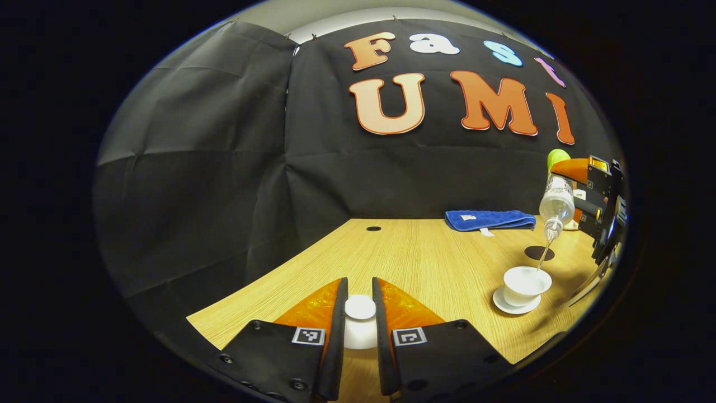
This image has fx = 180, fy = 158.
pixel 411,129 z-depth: 659mm
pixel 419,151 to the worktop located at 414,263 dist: 510mm
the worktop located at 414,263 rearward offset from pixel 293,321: 327mm
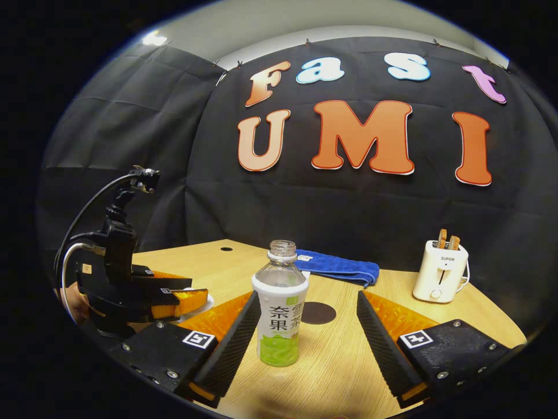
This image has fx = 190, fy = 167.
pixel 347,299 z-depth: 379mm
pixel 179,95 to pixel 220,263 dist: 1236mm
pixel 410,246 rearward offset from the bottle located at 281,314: 331mm
